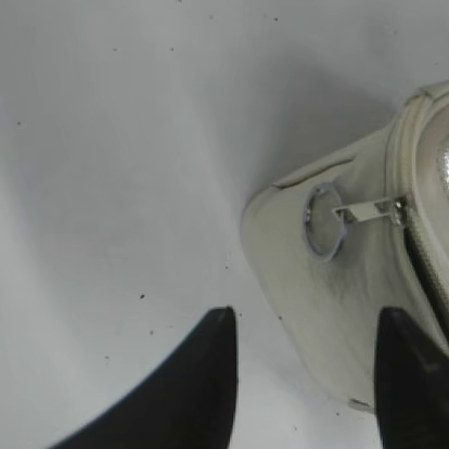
The TCP reaches the zipper near (395, 208) after a tool-frame translation of 1.1 inches to the right, 0.5 inches up and 2.2 inches forward.
